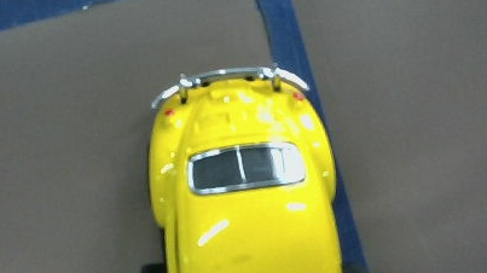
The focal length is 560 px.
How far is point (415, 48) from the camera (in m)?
0.164
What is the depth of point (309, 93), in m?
0.162
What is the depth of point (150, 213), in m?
0.159
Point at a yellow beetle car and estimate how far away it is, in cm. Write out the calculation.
Position in the image: (241, 160)
Edge pixels: (165, 232), (333, 221)
Apparent span = √((333 − 165)² + (232 − 221)²) = 168 px
Physical span ≈ 3.9 cm
Distance from the camera = focal length × physical span / apparent span = 560 × 3.9 / 168 = 13.0 cm
